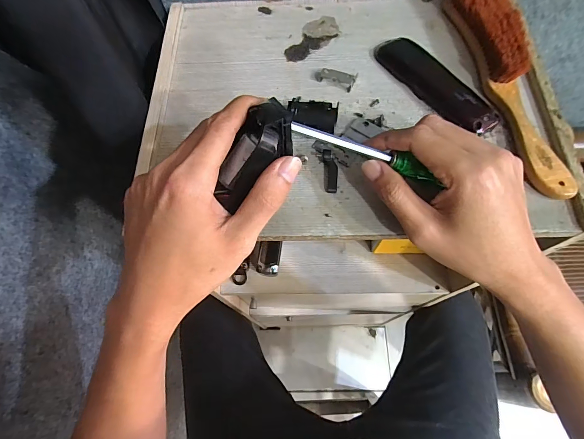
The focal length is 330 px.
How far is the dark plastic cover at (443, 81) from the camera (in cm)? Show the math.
Endpoints: (384, 42), (488, 131)
Physical span ≈ 13.7 cm
Span in the image = sqrt((488 - 384)^2 + (131 - 42)^2) = 137 px
Distance from the camera = focal length * physical span / span in the image = 330 * 13.7 / 137 = 33.0 cm
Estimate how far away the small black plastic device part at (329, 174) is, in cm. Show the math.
Endpoints: (328, 149), (332, 193)
Physical span ≈ 4.1 cm
Span in the image = sqrt((332 - 328)^2 + (193 - 149)^2) = 44 px
Distance from the camera = focal length * physical span / span in the image = 330 * 4.1 / 44 = 30.7 cm
